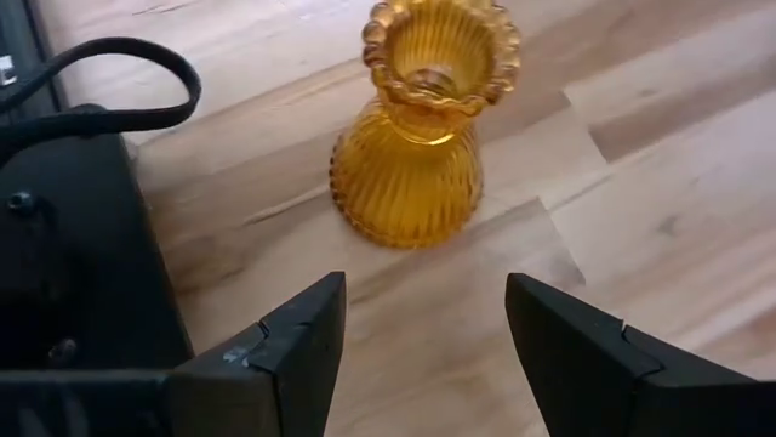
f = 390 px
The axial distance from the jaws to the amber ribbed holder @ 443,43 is 1.8 cm.
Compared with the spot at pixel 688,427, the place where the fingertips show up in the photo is higher.
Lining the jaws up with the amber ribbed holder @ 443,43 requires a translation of 0.4 cm to the right and 6.5 cm up.
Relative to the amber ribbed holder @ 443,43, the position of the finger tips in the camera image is lower.
